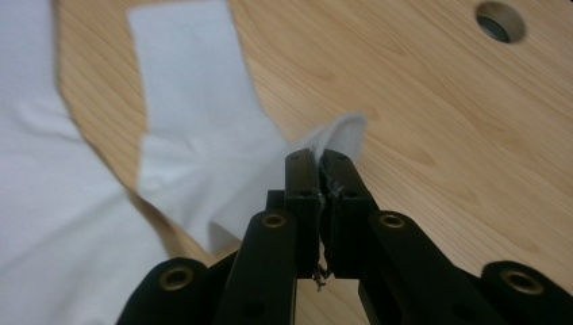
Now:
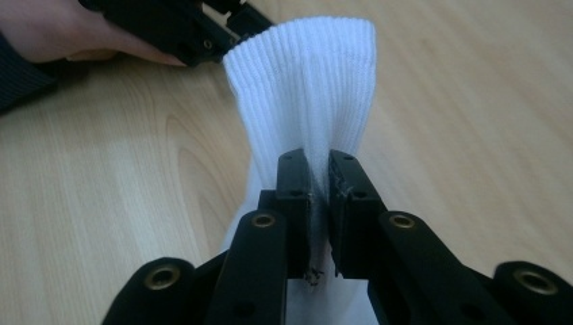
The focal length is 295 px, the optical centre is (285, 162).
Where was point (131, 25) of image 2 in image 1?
moved
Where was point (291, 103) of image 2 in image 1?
out of view
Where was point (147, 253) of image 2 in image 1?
out of view
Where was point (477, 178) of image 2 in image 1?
[198, 31]
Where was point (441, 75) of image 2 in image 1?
out of view
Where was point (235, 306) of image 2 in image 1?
on the gripper
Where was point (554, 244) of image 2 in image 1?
[272, 71]
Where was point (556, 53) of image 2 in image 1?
out of view
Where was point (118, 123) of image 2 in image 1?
out of view
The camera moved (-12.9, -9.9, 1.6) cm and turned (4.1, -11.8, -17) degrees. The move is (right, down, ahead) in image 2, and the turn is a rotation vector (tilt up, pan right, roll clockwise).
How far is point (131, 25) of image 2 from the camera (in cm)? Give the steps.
Same point in image 1: it moved, so can't triangulate
Estimated depth ≈ 15.7 cm
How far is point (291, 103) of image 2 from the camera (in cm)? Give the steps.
Same point in image 1: out of view, so can't triangulate
Estimated depth ≈ 11.7 cm
